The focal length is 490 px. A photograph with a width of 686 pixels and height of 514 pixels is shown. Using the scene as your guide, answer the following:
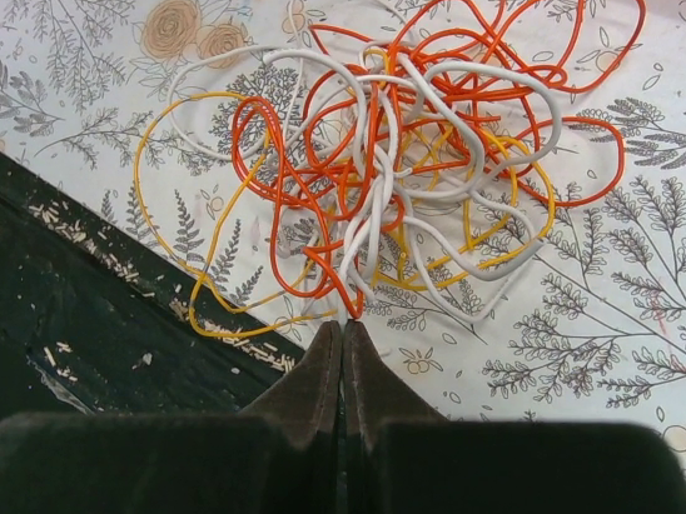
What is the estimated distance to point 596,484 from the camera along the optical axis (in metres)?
0.03

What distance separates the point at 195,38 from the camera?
0.913ft

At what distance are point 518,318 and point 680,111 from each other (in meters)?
0.10

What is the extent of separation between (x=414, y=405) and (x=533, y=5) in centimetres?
20.4

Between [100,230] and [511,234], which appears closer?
[511,234]

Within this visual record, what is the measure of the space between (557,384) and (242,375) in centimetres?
13.9

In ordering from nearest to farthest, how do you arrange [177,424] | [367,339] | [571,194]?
[177,424] → [367,339] → [571,194]

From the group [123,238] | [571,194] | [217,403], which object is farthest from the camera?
[123,238]

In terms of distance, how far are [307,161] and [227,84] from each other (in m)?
0.07

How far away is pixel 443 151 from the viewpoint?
216mm

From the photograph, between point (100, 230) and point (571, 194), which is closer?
point (571, 194)

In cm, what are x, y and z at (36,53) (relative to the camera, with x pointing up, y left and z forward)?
(13.2, 19.8, 32.1)

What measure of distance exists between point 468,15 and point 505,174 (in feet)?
0.26

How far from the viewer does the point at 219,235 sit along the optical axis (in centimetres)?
24.7

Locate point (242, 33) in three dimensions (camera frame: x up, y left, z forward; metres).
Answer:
(0.121, 0.054, 0.268)

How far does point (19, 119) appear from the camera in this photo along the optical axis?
0.32 meters

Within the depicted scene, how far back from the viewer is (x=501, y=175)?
0.20 m

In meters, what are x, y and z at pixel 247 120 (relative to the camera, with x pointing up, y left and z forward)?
(0.067, 0.047, 0.246)

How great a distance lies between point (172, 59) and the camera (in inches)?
11.06

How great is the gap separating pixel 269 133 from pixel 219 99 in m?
0.04

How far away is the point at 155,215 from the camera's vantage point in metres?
0.26

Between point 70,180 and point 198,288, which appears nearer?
point 198,288

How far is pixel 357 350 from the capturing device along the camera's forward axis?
0.377 ft
